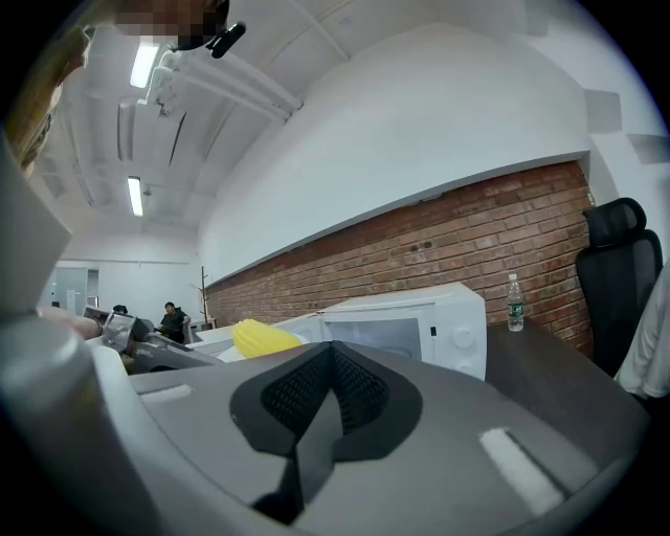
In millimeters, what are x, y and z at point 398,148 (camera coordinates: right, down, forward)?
(318, -595, 668)

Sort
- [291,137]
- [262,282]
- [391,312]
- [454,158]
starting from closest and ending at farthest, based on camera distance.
[391,312]
[454,158]
[291,137]
[262,282]

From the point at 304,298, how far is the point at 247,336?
3.399 ft

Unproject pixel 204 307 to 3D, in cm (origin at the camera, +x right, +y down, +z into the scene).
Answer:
(-214.9, 69.4, 211.5)

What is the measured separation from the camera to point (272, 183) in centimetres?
126.8

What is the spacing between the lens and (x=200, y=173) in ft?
6.12

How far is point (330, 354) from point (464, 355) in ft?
1.03

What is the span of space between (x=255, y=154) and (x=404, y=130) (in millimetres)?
1684

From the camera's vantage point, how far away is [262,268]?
1563mm

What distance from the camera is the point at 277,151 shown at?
1.25 meters

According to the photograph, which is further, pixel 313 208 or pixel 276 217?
pixel 276 217

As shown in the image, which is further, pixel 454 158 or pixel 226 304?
pixel 226 304

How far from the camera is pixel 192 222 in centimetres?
310.9

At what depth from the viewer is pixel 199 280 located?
317.9cm

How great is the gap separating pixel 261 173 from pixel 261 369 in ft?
5.96

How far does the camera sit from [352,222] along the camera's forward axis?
0.89 metres

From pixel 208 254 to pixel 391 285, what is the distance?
3177 millimetres

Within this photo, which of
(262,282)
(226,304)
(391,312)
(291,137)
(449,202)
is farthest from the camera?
(226,304)

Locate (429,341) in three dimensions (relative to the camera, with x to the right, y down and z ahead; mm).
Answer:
(212, 174, 306)

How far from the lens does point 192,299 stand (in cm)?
295.4

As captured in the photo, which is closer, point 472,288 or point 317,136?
point 472,288

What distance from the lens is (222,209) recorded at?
2.08 metres

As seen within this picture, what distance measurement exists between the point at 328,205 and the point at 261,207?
2.658 ft
